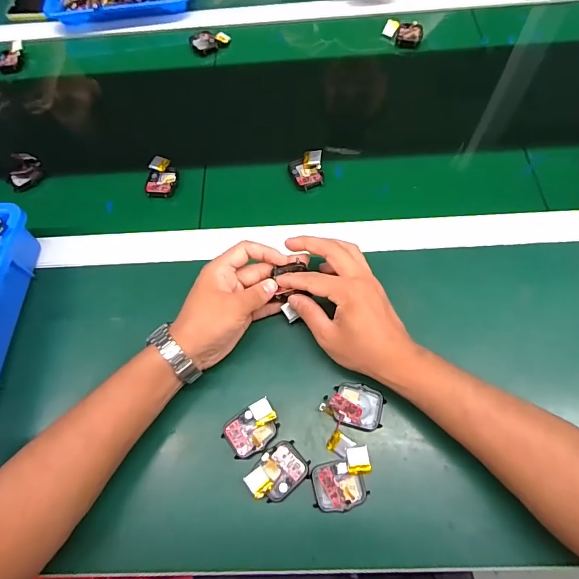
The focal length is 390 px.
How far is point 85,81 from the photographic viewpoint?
3.475ft

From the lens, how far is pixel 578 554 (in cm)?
29.0

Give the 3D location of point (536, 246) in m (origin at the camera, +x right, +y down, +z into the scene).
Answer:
(0.270, -0.047, 0.426)

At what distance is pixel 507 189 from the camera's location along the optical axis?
47.3 centimetres

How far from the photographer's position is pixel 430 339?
386mm

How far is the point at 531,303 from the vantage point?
39.6cm

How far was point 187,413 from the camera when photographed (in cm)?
37.0

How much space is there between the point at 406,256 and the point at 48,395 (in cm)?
41.6

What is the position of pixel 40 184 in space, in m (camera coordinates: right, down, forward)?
(-0.325, -0.137, 0.509)

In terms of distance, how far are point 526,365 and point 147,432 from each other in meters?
0.358

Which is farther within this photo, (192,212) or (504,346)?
(192,212)

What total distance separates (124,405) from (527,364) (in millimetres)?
366

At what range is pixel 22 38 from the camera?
621mm

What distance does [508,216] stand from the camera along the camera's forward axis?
1.508 feet

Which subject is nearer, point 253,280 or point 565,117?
point 253,280

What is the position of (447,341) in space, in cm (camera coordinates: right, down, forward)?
(15.5, 5.1, 38.2)

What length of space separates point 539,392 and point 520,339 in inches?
2.01

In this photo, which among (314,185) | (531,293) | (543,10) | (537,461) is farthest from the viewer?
(543,10)

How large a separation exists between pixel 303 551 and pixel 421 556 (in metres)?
0.098

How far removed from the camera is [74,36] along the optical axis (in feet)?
2.066

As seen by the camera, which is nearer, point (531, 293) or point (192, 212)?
point (531, 293)

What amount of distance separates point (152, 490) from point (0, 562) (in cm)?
11.2

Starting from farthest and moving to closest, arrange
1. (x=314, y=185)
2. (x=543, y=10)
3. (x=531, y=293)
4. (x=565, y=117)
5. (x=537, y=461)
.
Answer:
(x=565, y=117) → (x=543, y=10) → (x=314, y=185) → (x=531, y=293) → (x=537, y=461)
